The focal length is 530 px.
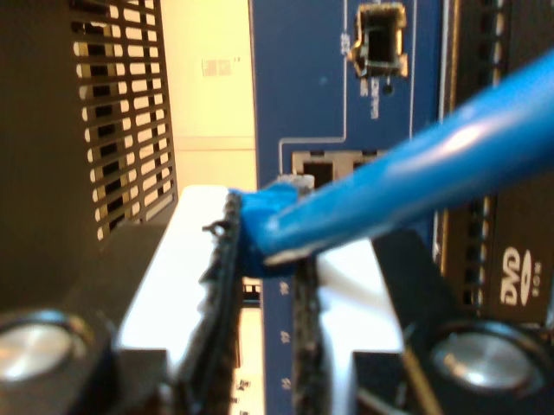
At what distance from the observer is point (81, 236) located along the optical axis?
0.360m

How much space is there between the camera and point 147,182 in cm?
48.0

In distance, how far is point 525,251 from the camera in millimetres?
130

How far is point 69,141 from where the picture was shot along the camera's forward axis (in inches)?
13.42

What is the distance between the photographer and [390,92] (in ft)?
0.426

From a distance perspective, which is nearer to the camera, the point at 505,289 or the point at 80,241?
the point at 505,289

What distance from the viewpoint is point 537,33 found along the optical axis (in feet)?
0.382

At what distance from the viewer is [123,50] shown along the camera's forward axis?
1.367ft

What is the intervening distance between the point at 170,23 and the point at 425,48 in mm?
2980

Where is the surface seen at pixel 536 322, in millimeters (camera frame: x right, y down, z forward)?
(64, 29, 134)

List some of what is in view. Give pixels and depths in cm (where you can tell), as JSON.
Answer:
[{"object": "open port", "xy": [315, 169], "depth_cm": 13.6}, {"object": "cable", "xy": [415, 174]}]

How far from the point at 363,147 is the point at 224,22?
290.6cm

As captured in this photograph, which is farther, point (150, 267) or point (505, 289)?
point (505, 289)

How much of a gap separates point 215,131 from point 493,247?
304.0cm

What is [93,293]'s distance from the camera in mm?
75

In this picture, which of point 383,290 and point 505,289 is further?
point 505,289

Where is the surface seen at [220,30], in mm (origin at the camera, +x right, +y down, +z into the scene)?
(-342, -950, 2871)

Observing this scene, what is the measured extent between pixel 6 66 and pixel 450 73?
245 mm
